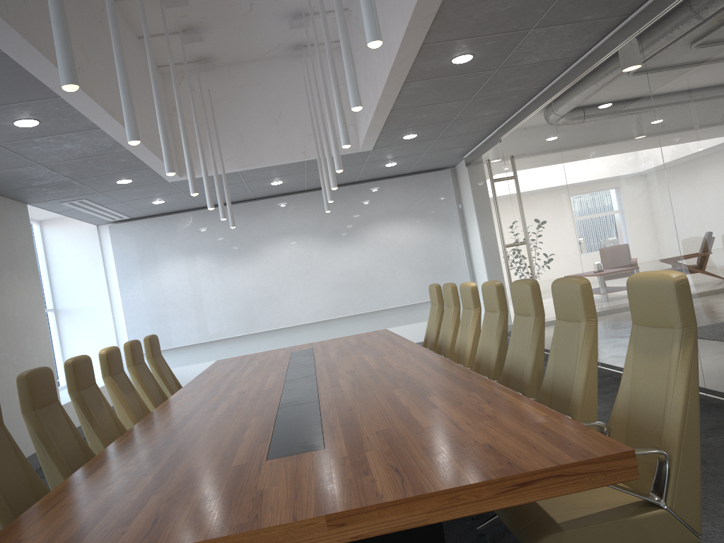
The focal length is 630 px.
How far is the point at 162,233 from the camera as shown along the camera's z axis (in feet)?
38.7

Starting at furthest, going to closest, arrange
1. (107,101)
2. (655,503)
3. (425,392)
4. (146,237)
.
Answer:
(146,237), (107,101), (425,392), (655,503)

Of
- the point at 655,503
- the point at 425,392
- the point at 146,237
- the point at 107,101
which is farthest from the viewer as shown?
the point at 146,237

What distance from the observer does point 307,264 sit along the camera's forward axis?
12017mm

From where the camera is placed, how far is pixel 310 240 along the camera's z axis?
12030 millimetres

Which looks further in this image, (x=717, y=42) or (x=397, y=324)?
(x=397, y=324)

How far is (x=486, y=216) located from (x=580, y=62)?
4471mm

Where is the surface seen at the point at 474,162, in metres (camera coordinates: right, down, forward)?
(1.97, -1.92, 11.03)

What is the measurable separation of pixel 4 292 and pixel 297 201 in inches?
219

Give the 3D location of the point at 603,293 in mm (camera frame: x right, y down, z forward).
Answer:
(2734, 244, 7101)

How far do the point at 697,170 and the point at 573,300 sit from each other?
2311 mm

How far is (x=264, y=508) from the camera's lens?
2.15 metres

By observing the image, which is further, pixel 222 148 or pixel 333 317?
pixel 333 317

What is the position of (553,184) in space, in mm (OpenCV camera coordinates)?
(2417, -1104, 7925)

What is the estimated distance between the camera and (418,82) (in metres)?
6.43

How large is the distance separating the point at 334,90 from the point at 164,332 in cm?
818

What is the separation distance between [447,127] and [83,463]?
639cm

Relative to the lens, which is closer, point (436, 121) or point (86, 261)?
point (436, 121)

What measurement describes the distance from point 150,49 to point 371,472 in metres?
3.72

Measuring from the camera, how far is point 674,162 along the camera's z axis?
540 cm

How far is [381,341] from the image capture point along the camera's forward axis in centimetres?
695

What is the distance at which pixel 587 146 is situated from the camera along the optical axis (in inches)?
271

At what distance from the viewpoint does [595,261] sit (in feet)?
23.5
